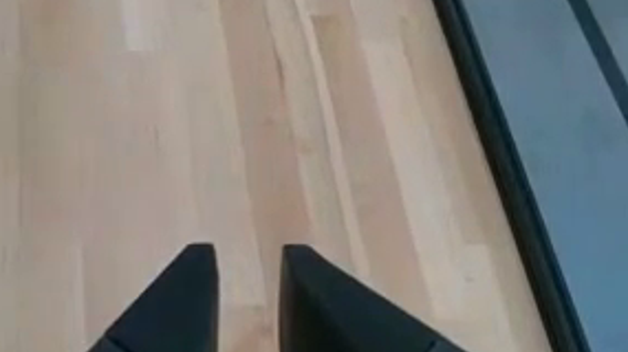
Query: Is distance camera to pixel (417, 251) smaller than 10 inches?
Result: No.
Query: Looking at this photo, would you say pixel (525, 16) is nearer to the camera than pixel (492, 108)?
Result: No.
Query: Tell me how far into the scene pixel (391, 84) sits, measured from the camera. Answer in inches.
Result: 28.0
